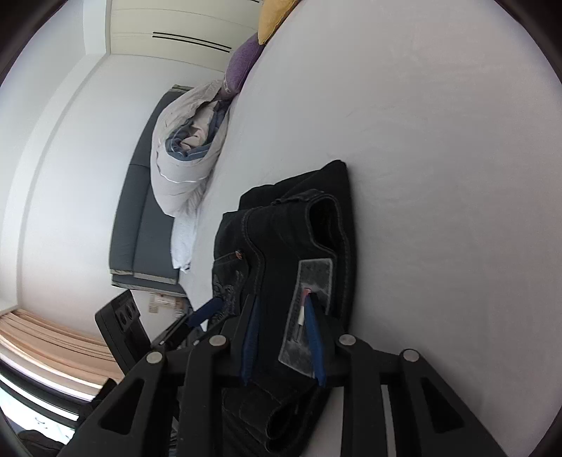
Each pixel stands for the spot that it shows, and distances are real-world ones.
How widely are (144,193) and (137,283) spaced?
0.790m

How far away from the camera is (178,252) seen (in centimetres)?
133.9

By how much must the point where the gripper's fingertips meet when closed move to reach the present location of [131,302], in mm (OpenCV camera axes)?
(-148, 21, 37)

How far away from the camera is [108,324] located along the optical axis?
14.0 cm

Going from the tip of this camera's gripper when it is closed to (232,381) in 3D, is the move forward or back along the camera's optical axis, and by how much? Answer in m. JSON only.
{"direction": "back", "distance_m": 0.064}

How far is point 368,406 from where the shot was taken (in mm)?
46

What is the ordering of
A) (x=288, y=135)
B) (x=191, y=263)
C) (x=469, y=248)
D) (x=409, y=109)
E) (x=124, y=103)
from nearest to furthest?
1. (x=469, y=248)
2. (x=409, y=109)
3. (x=288, y=135)
4. (x=191, y=263)
5. (x=124, y=103)

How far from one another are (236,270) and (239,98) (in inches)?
36.98

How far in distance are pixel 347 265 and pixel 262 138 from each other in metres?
0.314

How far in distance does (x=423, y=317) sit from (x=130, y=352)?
0.754 feet

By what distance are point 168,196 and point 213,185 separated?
0.344 m

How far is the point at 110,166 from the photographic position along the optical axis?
4.955ft

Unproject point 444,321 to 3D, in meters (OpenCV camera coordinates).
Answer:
(0.069, 0.033, 0.069)

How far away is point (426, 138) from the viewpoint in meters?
0.086

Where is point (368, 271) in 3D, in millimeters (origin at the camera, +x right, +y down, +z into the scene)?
(49, 16, 117)

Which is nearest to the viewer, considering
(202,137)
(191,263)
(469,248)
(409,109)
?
(469,248)

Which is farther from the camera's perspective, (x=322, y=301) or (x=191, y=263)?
(x=191, y=263)

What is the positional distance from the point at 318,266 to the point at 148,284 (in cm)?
190.3

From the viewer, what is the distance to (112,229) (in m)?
1.459

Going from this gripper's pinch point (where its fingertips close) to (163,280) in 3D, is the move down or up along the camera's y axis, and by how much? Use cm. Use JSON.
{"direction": "down", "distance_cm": 27.2}

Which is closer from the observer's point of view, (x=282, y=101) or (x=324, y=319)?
(x=324, y=319)

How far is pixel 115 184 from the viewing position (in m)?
1.540

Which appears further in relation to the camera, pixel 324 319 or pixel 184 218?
pixel 184 218

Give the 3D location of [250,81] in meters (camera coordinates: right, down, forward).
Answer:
(-0.134, -0.657, 0.691)

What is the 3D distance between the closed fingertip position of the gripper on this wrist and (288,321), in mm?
26

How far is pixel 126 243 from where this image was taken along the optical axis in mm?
1512

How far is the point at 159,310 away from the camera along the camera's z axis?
5.607 feet
